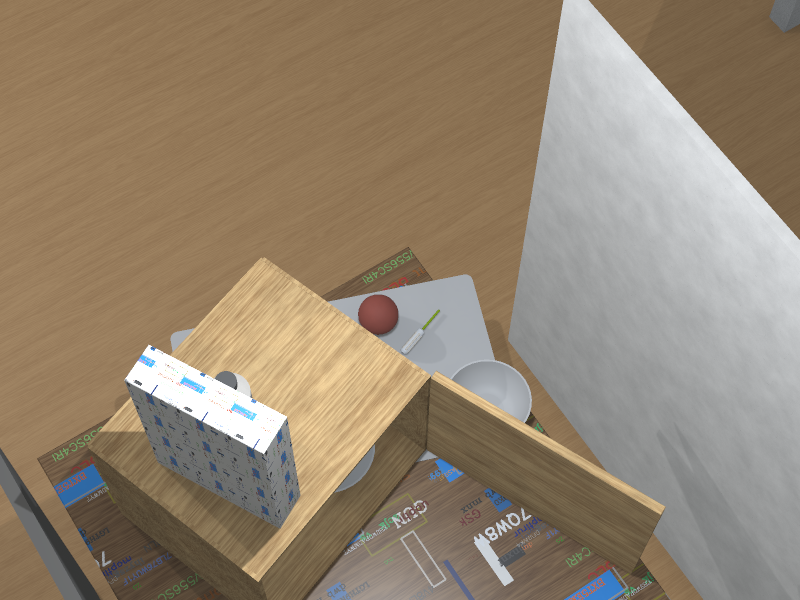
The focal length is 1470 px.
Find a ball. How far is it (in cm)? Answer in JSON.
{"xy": [378, 314], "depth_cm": 238.3}
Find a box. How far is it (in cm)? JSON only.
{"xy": [215, 435], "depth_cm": 177.0}
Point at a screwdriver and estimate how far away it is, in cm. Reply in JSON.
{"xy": [416, 336], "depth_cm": 242.0}
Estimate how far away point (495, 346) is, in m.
3.219
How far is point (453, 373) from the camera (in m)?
2.406
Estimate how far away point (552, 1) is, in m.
3.642
